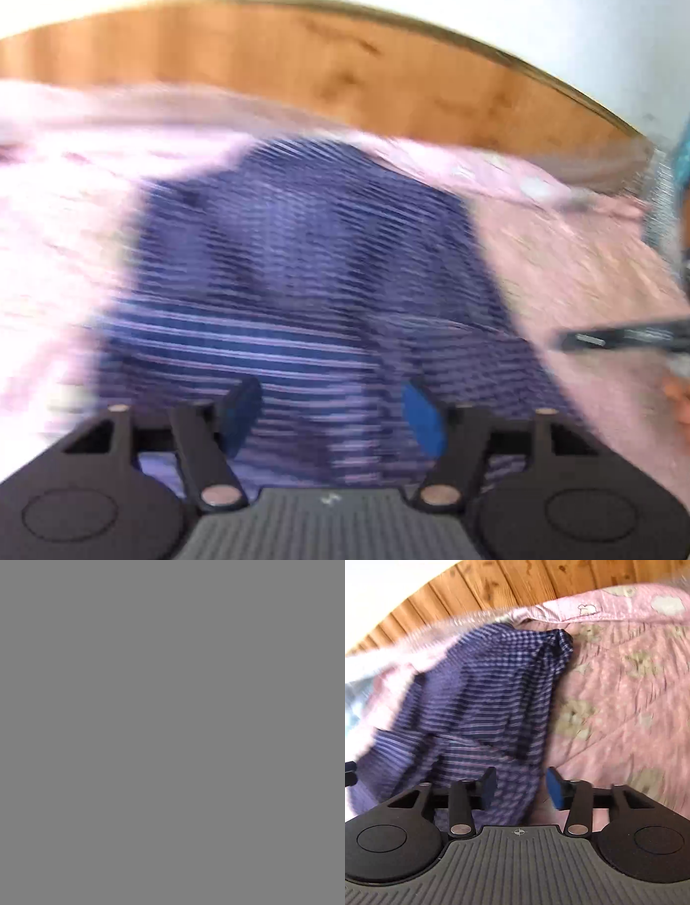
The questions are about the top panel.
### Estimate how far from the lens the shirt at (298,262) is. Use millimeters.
About 300 millimeters from the camera.

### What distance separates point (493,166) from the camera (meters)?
That's 0.522 meters.

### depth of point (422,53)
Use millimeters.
It's 429 millimeters away.

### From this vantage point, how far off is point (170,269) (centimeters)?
It's roughly 26.7 centimeters from the lens.

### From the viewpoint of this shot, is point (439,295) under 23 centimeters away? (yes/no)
No.

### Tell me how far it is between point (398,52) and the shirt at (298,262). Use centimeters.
Straight line: 33.6 centimeters.

